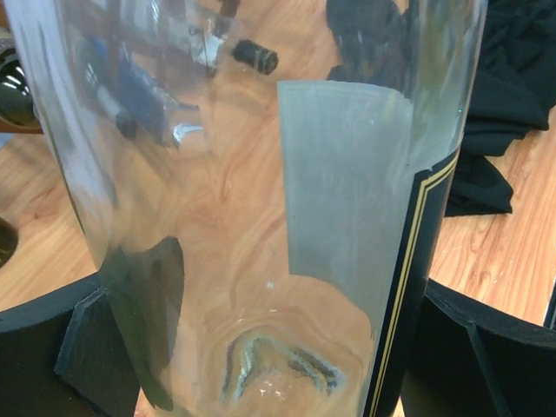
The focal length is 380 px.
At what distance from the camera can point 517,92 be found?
1.267 feet

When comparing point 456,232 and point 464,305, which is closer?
point 464,305

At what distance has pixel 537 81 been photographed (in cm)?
43.5

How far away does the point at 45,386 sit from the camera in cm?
6.9

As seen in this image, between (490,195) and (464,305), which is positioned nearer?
(464,305)

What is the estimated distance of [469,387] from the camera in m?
0.077

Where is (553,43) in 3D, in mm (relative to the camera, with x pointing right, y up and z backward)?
(325, 195, -443)

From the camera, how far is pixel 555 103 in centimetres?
44.8

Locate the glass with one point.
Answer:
(247,174)

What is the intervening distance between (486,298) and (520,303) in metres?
0.030

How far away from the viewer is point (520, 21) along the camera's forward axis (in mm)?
448

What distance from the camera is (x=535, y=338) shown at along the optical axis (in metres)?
0.069

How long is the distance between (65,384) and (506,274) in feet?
1.278

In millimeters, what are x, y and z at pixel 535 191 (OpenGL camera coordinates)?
(276, 18, -402)

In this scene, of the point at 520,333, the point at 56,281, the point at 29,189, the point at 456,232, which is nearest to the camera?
the point at 520,333

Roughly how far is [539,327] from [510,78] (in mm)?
431

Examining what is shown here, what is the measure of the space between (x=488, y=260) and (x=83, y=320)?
383 mm

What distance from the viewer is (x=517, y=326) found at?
0.260 feet
